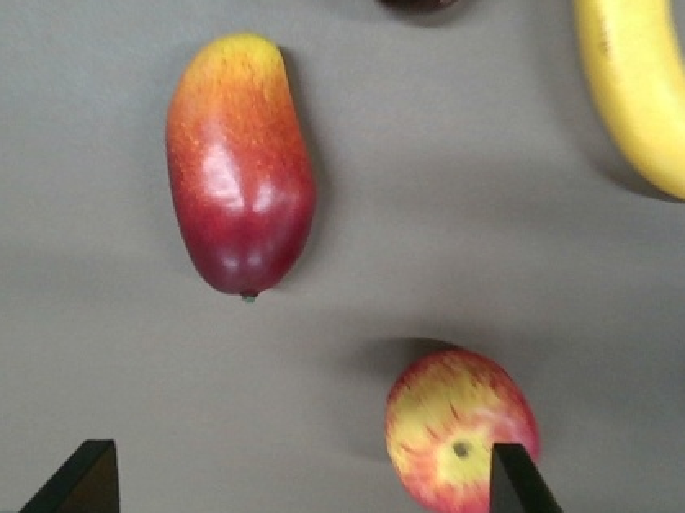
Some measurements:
Rotate this image 180 degrees: would the banana then appear lower than the apple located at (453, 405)?
yes

If a robot asked for the item further left, in the camera's view, chose wrongly, which did it take, the banana or the apple?
the banana

Would the apple appear on the left or right if this photo were shown unmirrored?
right

